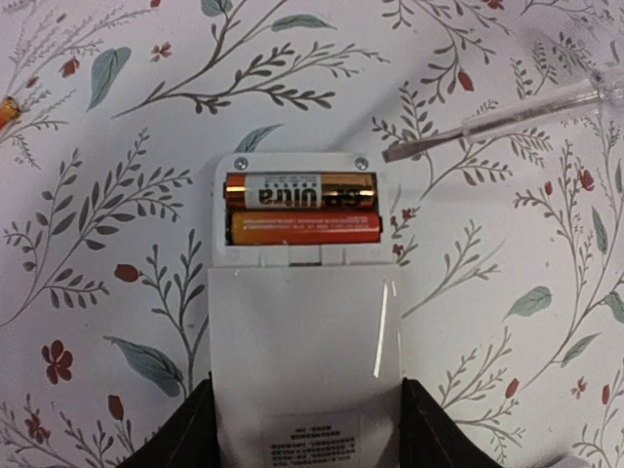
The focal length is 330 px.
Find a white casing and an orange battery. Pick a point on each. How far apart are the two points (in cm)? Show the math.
White casing: at (306, 358), depth ~ 8.5 cm
Orange battery: at (252, 228), depth ~ 9.2 cm
Gap across the image ~ 3.8 cm
Depth gap = 9.2 - 8.5 = 0.7 cm
Total distance = sqrt(gap across the image**2 + depth gap**2) = sqrt(3.8**2 + 0.7**2) = 3.9 cm
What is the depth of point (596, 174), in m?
0.126
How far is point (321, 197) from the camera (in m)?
0.094
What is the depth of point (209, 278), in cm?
8.8
